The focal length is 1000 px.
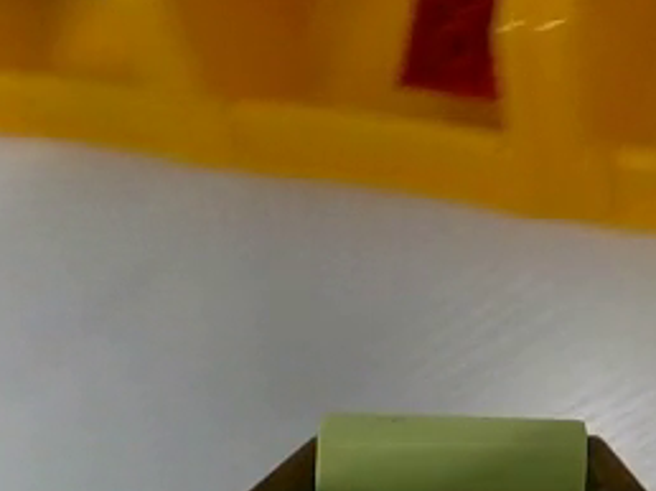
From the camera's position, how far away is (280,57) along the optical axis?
1.116 ft

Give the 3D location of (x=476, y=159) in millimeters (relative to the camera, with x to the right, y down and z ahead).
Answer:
(43, -24, 284)

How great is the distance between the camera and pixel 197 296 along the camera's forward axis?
0.381 m

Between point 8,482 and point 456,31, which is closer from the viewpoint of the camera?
point 456,31

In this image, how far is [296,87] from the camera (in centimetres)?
34.9

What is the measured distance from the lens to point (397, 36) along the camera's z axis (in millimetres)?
345

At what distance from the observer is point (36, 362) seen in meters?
0.417

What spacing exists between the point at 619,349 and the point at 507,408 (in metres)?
0.041

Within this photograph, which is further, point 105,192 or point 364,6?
point 105,192

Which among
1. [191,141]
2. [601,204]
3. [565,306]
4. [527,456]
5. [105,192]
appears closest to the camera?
[527,456]

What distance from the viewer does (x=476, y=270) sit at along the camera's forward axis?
1.068 ft

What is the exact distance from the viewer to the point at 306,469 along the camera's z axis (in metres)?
0.127

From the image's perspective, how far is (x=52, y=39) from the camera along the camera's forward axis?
41.7 cm

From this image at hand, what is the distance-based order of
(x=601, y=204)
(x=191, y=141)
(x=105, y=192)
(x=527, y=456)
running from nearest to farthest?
(x=527, y=456), (x=601, y=204), (x=191, y=141), (x=105, y=192)

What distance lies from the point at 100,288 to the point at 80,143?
5.7 centimetres

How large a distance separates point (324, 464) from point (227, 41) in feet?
0.696

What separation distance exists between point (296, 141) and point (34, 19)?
14.7cm

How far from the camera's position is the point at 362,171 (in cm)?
31.5

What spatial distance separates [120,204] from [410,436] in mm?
298

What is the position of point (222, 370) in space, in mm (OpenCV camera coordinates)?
(-37, 46, 372)

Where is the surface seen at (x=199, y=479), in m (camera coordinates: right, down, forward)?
(-0.046, 0.086, 0.373)

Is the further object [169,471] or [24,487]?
[24,487]

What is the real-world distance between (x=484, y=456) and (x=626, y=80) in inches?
7.06
